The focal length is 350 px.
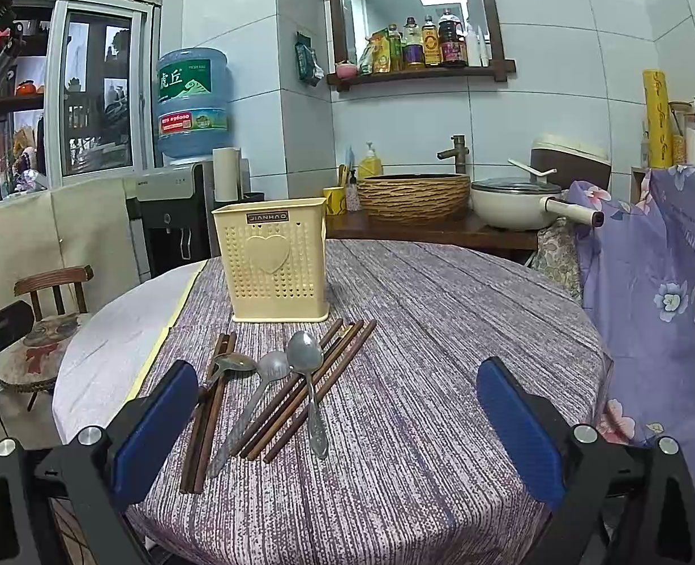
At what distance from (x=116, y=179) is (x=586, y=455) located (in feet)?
4.36

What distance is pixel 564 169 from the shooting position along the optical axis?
2.967ft

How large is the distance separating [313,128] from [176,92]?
1.808ft

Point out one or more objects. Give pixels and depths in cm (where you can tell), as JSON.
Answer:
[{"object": "table", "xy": [447, 349], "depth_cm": 37.0}, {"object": "wooden-handled spoon", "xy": [228, 366], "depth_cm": 33.2}, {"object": "cream perforated utensil holder", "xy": [273, 267], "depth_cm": 43.2}, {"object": "floral purple cover", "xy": [685, 292]}]

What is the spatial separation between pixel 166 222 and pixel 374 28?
3.774ft

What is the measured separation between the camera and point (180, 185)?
952 millimetres

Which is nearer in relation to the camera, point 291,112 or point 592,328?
point 592,328

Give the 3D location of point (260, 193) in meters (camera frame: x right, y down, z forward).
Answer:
(-0.301, -0.306, 1.148)

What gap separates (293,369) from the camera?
0.34m

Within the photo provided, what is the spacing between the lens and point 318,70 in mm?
1109

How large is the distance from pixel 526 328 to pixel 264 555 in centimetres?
37.3

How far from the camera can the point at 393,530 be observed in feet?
0.56

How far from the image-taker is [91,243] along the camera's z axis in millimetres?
922

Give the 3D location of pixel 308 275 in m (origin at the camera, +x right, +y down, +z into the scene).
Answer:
(-0.049, -0.009, 0.438)

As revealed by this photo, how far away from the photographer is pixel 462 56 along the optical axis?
3.349 ft

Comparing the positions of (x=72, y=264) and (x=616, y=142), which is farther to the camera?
(x=616, y=142)

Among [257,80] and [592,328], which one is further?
[257,80]

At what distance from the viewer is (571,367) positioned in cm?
30.0
